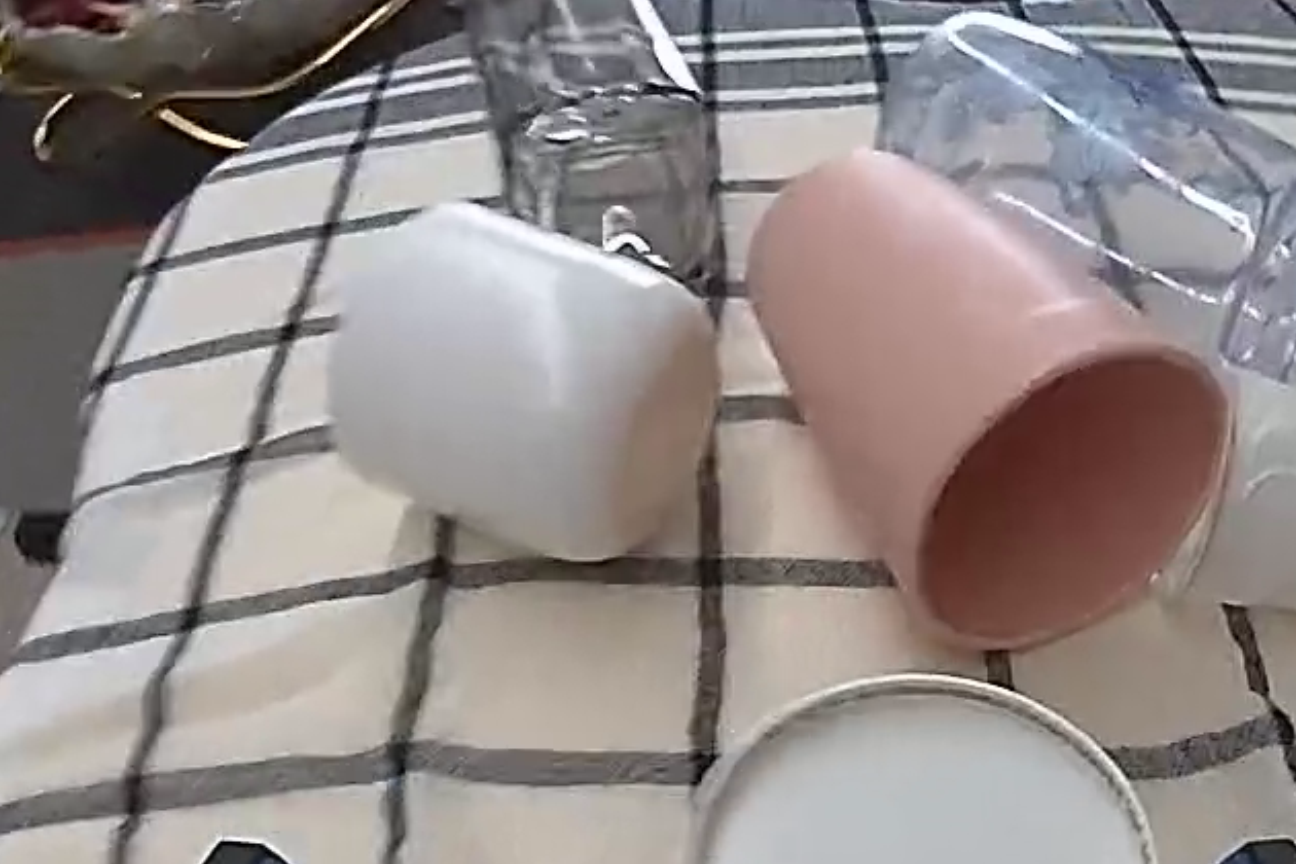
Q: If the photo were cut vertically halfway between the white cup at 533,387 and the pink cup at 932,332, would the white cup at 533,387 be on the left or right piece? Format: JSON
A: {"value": "left"}
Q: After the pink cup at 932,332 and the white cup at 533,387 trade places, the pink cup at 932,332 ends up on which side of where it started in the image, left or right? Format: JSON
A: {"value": "left"}
